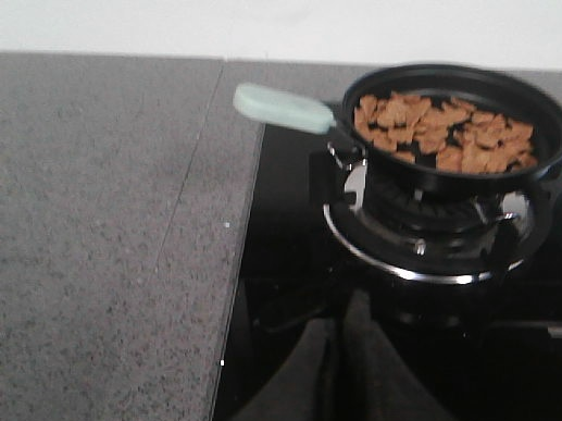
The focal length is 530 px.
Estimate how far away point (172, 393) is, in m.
0.315
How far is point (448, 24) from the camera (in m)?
0.622
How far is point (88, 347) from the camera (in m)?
0.336
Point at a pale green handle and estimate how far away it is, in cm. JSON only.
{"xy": [262, 103], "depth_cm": 32.4}
